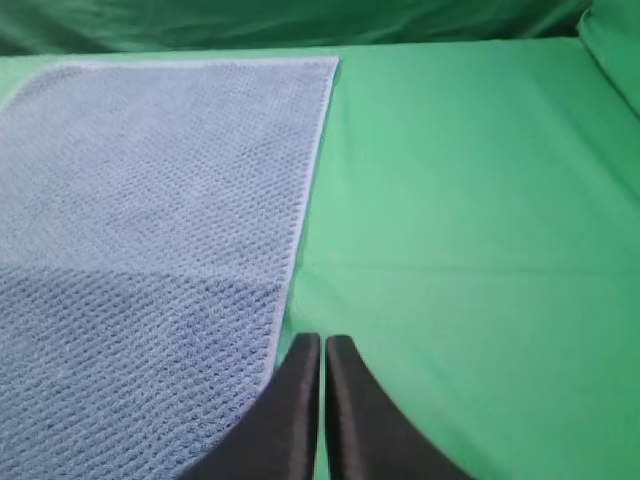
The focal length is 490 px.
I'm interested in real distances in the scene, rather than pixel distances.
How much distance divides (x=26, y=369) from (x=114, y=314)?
0.067 metres

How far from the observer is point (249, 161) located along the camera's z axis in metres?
0.485

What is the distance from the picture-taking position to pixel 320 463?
295mm

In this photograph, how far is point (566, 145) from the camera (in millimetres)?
452

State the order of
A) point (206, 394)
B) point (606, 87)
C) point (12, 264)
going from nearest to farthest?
1. point (206, 394)
2. point (12, 264)
3. point (606, 87)

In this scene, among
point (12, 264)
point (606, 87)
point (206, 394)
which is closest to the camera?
point (206, 394)

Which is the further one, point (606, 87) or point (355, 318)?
point (606, 87)

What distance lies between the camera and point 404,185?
44.1 centimetres

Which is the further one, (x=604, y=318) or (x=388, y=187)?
(x=388, y=187)

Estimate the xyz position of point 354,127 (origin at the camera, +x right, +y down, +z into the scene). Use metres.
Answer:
(0.035, -0.103, 0.506)

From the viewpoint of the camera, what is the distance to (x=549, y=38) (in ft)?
1.886

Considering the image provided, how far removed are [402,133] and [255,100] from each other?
176 mm

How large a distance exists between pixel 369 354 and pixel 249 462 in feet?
0.909

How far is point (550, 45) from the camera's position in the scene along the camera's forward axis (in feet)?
1.857

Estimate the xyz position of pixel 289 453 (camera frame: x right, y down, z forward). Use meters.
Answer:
(-0.004, 0.032, 0.070)

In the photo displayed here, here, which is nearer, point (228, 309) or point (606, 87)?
point (228, 309)

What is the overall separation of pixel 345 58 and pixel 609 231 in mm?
356

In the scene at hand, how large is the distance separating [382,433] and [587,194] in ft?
1.310

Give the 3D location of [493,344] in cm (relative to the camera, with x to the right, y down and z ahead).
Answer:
(11.6, 7.8, 33.2)

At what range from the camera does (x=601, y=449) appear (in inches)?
11.12

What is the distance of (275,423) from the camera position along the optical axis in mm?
79

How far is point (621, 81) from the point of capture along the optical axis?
1.613 ft

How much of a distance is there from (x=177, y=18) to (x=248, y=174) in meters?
0.313
